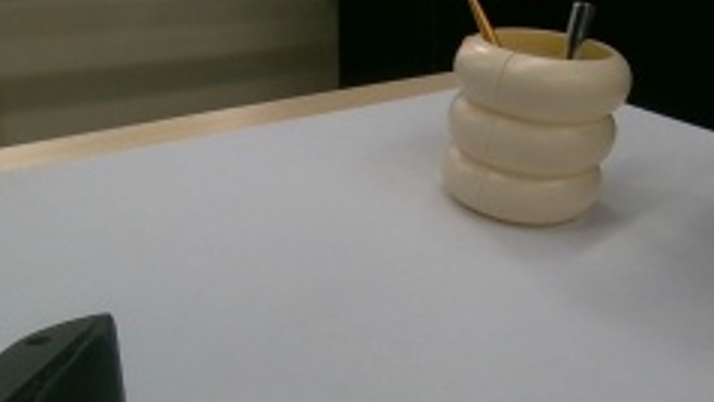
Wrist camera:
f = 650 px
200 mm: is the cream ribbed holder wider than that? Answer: No.
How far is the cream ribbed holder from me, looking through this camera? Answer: About 353 mm.
